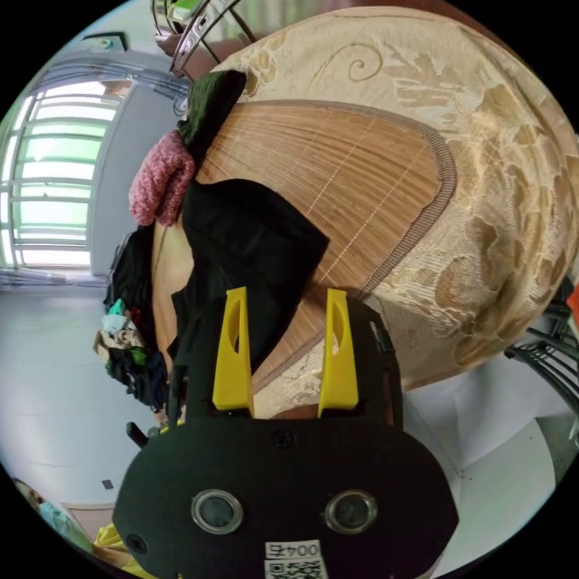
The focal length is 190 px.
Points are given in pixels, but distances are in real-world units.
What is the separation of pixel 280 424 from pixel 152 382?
104.2 cm

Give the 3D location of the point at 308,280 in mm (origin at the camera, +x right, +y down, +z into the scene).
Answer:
(22, -11, 210)

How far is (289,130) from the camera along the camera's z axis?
23.2 cm

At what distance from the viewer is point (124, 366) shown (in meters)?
0.69

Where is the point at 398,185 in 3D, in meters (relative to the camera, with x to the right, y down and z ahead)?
(0.100, -0.095, 0.138)

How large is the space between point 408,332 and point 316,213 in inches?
6.14

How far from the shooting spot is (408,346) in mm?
148

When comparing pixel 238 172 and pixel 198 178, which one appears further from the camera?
pixel 198 178

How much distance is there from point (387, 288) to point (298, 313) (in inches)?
4.15

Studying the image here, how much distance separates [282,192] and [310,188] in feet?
0.16

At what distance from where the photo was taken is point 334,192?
0.18 meters

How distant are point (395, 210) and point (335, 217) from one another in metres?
0.06

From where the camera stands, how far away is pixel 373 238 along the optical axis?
158 millimetres

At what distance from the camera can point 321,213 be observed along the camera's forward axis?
197 millimetres

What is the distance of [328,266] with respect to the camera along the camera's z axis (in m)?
0.19

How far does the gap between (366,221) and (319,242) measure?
0.06m

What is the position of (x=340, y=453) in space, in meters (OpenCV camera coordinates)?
(0.015, 0.046, 0.039)

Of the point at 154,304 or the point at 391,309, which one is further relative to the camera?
the point at 154,304

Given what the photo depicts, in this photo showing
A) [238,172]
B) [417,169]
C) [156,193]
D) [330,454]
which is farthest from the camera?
[156,193]

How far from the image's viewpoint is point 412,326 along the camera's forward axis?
14.1 cm

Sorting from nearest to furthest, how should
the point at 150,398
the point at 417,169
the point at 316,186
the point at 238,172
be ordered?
1. the point at 417,169
2. the point at 316,186
3. the point at 238,172
4. the point at 150,398

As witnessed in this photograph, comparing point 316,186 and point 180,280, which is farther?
point 180,280

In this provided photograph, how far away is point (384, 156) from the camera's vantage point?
0.14 metres
